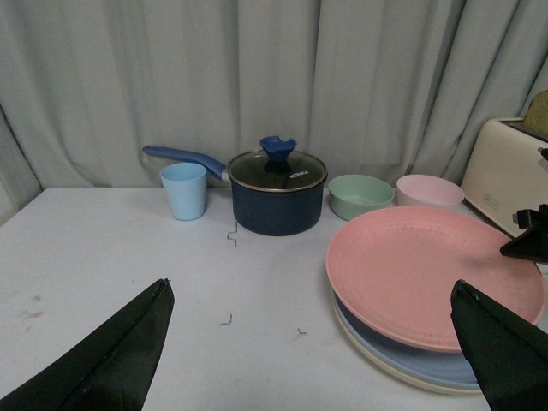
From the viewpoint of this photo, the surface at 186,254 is 52.7 cm away.
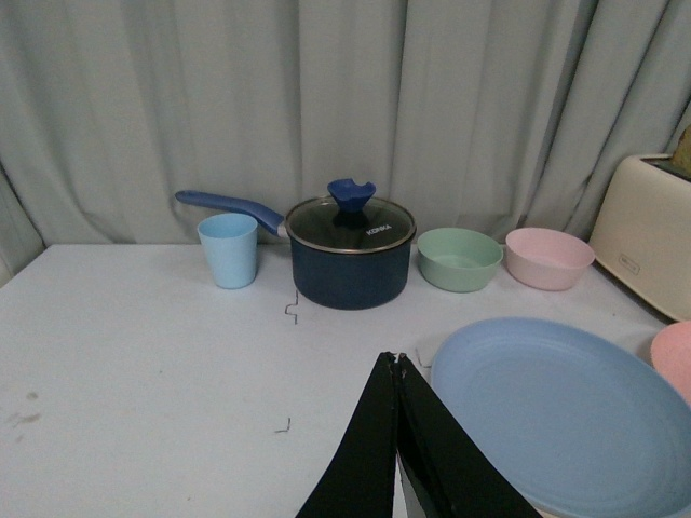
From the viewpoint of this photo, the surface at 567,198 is 64.9 cm away.
